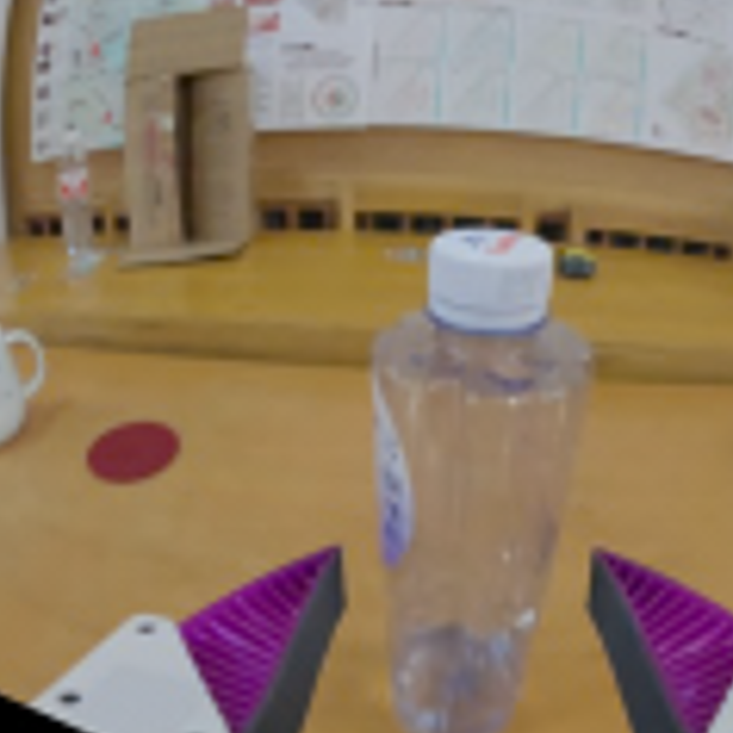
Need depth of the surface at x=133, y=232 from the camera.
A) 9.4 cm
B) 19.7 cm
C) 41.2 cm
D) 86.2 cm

D)

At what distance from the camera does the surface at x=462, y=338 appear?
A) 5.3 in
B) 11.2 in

A)

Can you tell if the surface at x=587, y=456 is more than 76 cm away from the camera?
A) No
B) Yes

A)

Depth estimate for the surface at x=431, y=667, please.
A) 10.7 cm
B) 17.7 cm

B)

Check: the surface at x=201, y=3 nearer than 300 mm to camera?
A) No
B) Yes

A)

